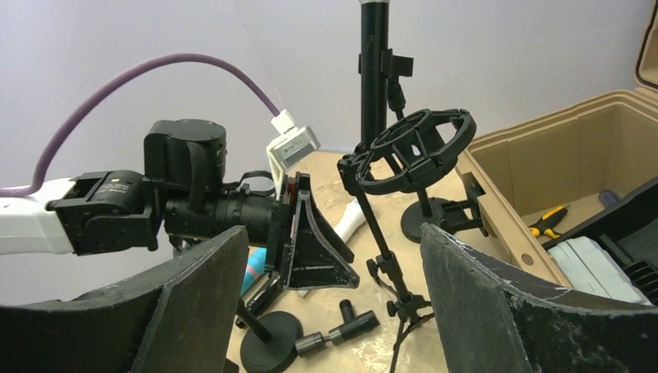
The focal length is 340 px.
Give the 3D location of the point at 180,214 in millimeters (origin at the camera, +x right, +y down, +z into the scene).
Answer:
(-152, 22, 329)

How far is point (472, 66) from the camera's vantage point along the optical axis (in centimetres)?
60.4

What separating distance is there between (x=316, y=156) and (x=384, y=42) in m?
0.596

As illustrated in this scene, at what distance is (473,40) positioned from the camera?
22.55 inches

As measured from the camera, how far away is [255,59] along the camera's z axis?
93.4 centimetres

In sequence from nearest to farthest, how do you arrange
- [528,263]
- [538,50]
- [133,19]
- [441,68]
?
1. [528,263]
2. [538,50]
3. [441,68]
4. [133,19]

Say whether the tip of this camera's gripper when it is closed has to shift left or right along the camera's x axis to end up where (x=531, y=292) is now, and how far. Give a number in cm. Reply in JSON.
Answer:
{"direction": "right", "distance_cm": 4.5}

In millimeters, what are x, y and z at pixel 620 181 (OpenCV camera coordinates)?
(418, -15, 488)

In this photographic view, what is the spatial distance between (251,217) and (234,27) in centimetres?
72.8

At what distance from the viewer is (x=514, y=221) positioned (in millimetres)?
348

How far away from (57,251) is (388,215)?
53.0 centimetres

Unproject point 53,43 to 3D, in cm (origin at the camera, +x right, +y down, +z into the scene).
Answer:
(-52.3, -27.4, 61.9)

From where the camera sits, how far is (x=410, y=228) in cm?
62.0

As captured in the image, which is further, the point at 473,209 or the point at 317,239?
the point at 473,209

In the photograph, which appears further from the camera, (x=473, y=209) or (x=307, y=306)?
(x=307, y=306)

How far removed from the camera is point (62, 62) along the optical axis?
0.631 metres

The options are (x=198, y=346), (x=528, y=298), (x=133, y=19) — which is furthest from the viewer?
(x=133, y=19)

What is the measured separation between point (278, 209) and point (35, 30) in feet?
2.080

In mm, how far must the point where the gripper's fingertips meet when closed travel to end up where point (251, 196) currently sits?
219

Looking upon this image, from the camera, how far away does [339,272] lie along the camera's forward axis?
35.7 centimetres

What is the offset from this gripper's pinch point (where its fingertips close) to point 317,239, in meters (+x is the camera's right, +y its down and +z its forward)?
(-0.016, 0.022, 0.191)

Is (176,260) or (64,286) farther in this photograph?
(64,286)

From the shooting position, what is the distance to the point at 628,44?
0.453 m

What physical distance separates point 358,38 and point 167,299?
733mm

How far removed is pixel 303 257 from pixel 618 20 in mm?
515

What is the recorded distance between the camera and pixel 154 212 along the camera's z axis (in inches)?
12.81

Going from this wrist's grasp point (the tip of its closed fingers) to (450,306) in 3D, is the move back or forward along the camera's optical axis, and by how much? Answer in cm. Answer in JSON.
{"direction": "back", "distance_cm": 4.0}
